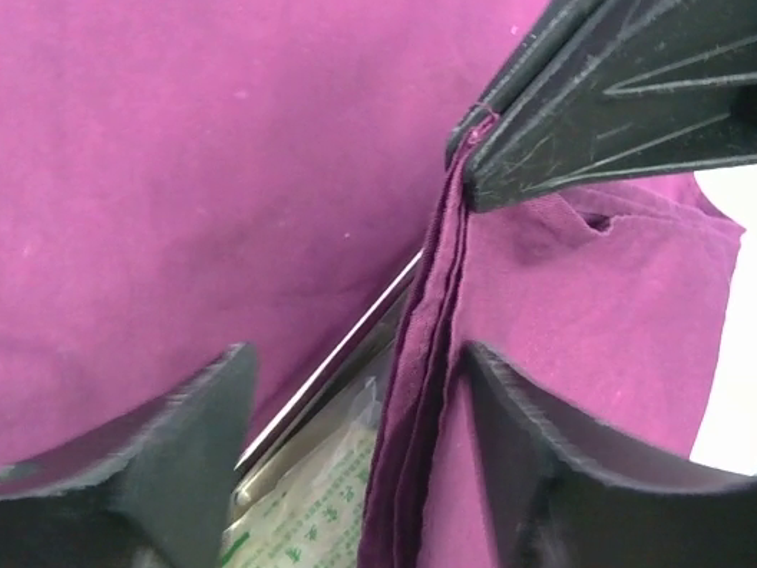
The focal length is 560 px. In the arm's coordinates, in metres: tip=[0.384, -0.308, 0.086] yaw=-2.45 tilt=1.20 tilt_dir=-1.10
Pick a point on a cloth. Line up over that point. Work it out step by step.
Cloth: pixel (578, 306)
Where the gripper would land: (361, 349)
Error right in the image ~ 0.130 m
Error up in the image ~ 0.033 m
Image right, in the arm's axes = (cos(yaw), sin(yaw)) = (cos(-2.45), sin(-2.45)) = (-0.770, -0.638)
Image up, in the arm's axes = (-sin(yaw), cos(yaw)) = (0.638, -0.770)
Move = error right * image right + error up * image up = 0.130 * (-0.770, -0.638) + 0.033 * (0.638, -0.770) = (-0.079, -0.108) m
New position = tip + move = (0.384, -0.308) + (-0.079, -0.108) = (0.305, -0.416) m
Length of the move = sqrt((-0.079)**2 + (-0.108)**2) = 0.134 m
Lined up to begin with (within 0.02 m)? 0.134 >= 0.02, so no
